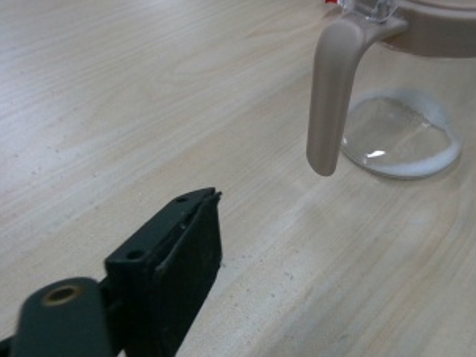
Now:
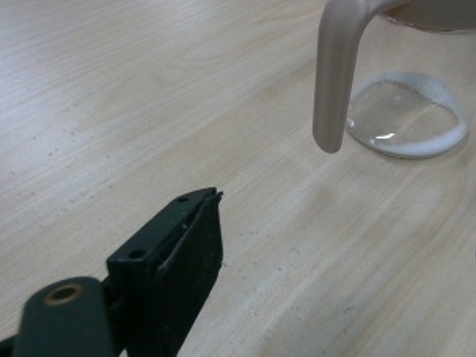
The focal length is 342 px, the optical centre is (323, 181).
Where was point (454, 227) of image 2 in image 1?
[448, 250]
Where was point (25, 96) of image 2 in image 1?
[7, 111]
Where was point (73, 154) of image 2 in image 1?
[57, 174]
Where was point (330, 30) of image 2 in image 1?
[326, 57]
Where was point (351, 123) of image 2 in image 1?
[344, 141]
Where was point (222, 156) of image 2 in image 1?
[213, 176]
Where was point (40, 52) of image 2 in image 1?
[23, 64]
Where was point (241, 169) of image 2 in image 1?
[232, 189]
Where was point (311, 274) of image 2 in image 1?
[305, 300]
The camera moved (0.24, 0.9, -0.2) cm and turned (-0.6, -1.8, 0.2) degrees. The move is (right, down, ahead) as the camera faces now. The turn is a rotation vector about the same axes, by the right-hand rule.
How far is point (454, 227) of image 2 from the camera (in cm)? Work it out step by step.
In image 1: (448, 250)
Lens distortion: small
Corrected for the turn = (448, 250) rotated by (0.6, 1.8, -0.2) degrees = (460, 247)
Shift in y = 247 - 227 = 20 px
Pixels from centre = 247 - 181 = 66 px
Depth = (focal length * move down - pixels from centre * move ahead) / shift = (342 * 0.9 - 66 * (-0.2)) / 20 = (307.8 - (-13.2)) / 20 = 321 / 20 = 16.1 cm
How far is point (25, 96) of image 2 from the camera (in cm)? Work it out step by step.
In image 1: (7, 111)
Lens distortion: small
Corrected for the turn = (7, 111) rotated by (0.6, 1.8, -0.2) degrees = (25, 110)
Shift in y = 110 - 96 = 14 px
Pixels from centre = 110 - 181 = -71 px
Depth = (focal length * move down - pixels from centre * move ahead) / shift = (342 * 0.9 - (-71) * (-0.2)) / 14 = (307.8 - 14.2) / 14 = 293.6 / 14 = 21.0 cm
